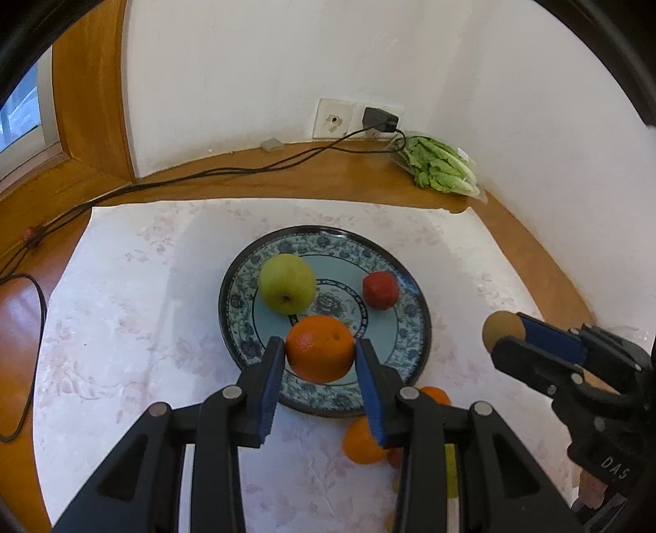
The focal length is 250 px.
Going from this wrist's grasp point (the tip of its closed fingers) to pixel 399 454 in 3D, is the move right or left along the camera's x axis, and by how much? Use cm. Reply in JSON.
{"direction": "right", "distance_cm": 5.3}

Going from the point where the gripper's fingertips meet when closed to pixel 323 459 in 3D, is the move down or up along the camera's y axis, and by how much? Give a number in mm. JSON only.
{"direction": "down", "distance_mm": 85}

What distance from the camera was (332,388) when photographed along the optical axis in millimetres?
165

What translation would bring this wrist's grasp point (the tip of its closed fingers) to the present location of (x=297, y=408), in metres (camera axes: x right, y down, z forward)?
(-0.012, 0.044, 0.009)

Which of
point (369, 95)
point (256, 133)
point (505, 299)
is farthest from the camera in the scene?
point (369, 95)

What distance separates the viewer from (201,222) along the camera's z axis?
0.248 m

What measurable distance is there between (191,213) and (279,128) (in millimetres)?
247

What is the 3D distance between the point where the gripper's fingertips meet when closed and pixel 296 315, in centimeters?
6.9

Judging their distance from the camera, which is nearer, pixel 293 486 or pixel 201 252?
pixel 293 486

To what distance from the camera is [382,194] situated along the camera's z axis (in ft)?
1.202

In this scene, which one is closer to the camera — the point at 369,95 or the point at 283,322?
the point at 283,322

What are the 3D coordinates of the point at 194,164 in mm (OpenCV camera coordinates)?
(-191, -179, 328)

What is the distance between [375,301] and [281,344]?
112mm

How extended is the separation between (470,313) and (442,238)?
12.3 centimetres

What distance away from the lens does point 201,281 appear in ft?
0.662

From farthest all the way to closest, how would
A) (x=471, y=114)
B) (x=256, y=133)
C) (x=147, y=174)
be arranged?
1. (x=471, y=114)
2. (x=256, y=133)
3. (x=147, y=174)

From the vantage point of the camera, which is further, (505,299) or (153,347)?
(505,299)

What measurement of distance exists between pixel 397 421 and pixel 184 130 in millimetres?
411

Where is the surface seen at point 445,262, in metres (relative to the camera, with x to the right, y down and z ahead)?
(0.161, -0.022, 0.288)

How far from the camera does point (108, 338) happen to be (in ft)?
0.480

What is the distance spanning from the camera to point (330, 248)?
0.246m

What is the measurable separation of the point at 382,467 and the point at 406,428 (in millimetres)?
115

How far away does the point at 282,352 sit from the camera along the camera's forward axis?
0.112m

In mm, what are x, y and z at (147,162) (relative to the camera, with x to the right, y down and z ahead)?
(-253, -176, 282)

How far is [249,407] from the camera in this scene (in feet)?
0.241

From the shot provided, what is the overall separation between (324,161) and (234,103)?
182mm

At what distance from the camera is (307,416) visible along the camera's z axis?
0.507ft
